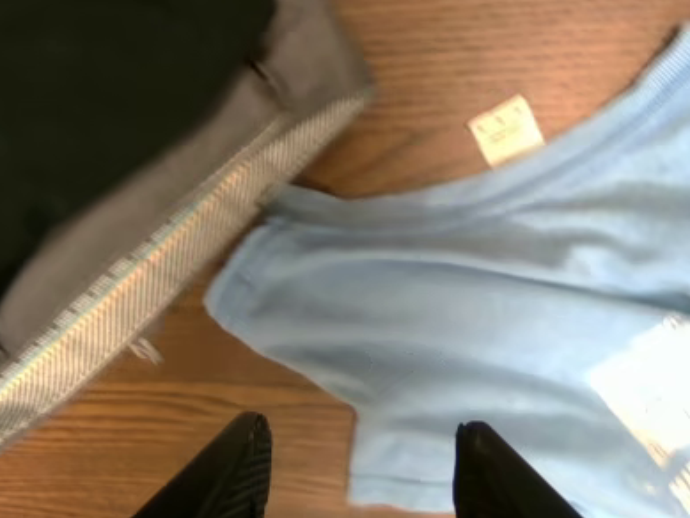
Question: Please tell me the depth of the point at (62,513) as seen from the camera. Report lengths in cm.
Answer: 32.9

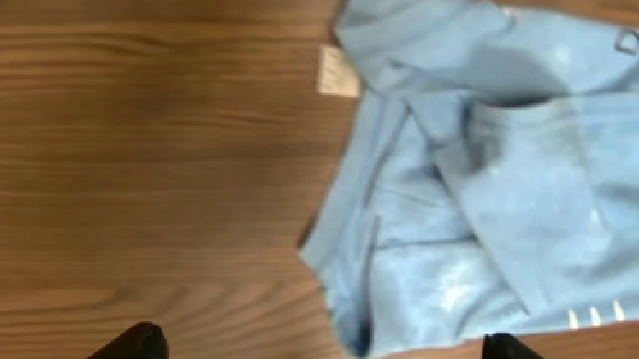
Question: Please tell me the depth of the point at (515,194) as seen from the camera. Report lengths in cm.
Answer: 27.6

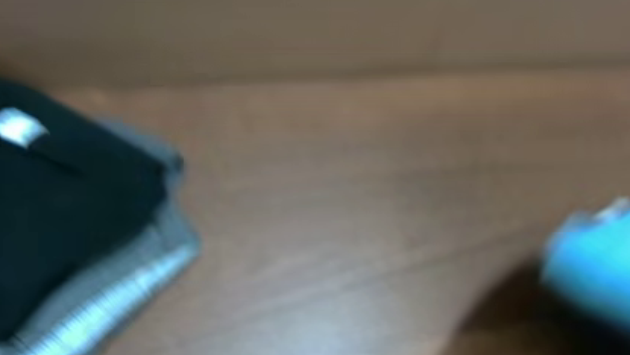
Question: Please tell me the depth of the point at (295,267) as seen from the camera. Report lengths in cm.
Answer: 53.8

